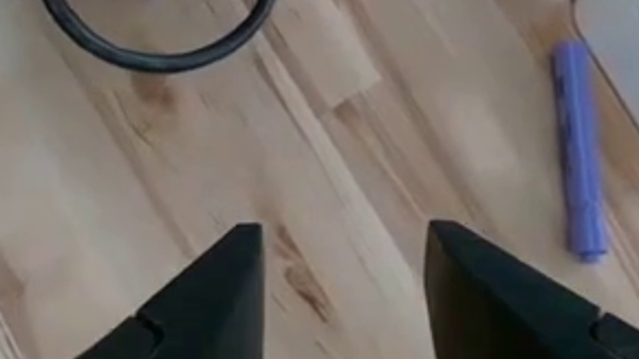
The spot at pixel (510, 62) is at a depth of 0.407 m.
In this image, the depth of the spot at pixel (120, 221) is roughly 0.336 m.
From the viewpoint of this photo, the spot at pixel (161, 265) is 0.337 m away.
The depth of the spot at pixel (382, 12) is 0.394 m.
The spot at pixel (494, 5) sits 0.413 m from the camera.
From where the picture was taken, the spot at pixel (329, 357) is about 0.347 m away.
